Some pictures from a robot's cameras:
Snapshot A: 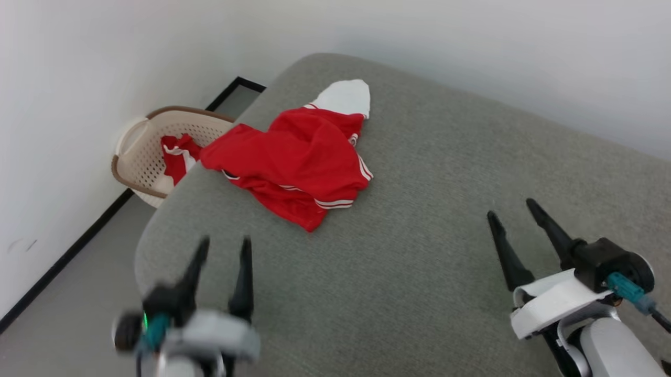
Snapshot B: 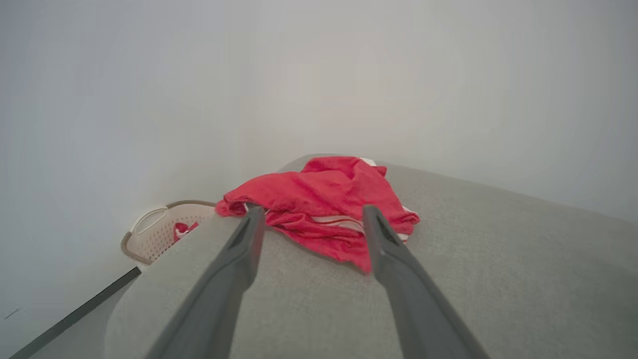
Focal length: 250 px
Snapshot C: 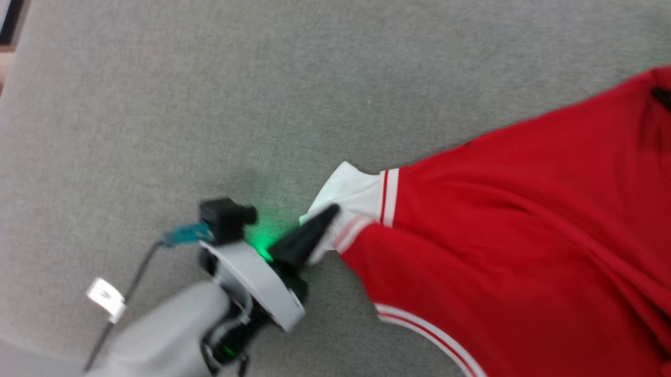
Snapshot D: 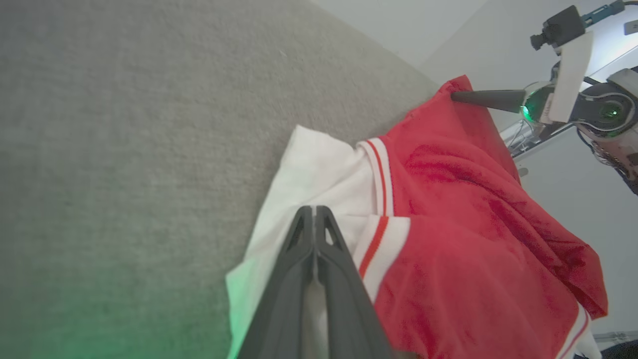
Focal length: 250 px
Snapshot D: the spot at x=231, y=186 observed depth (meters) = 0.111
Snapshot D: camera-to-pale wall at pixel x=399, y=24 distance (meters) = 0.499
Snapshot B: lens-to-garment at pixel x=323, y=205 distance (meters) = 0.295
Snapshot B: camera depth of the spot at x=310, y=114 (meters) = 0.741
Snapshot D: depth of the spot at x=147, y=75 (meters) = 0.115
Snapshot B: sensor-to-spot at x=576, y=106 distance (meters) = 0.471
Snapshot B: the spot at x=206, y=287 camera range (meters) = 0.064
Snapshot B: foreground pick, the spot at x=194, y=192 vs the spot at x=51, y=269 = spot at x=51, y=269
